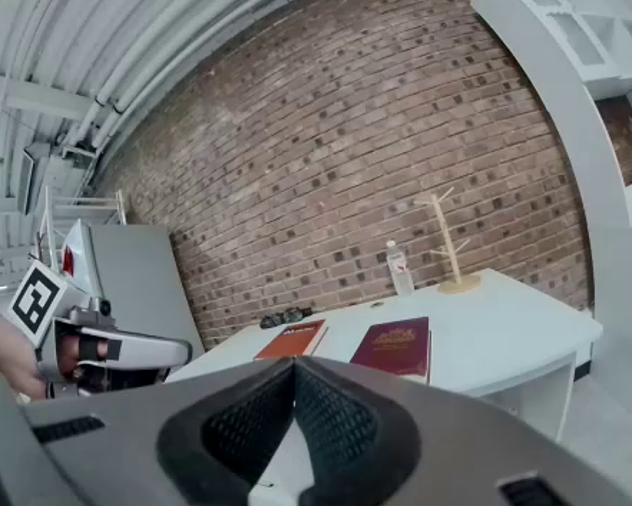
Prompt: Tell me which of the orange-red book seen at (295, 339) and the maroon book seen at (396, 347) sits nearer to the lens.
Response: maroon book

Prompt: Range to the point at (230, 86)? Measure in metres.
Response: 1.051

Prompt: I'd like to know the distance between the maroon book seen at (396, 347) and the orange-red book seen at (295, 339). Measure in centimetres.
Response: 35.2

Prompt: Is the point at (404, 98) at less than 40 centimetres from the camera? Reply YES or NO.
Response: NO

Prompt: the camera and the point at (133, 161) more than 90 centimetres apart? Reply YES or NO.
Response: YES

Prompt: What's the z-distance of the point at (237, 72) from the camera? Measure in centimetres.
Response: 102.8

